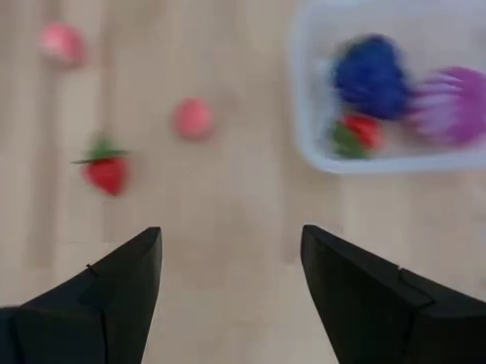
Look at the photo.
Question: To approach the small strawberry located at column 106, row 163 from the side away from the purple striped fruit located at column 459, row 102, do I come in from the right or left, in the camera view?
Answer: left

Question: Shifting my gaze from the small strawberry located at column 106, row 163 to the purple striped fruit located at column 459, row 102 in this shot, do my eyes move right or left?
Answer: right

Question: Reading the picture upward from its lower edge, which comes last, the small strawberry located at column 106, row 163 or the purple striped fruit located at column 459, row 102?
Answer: the purple striped fruit

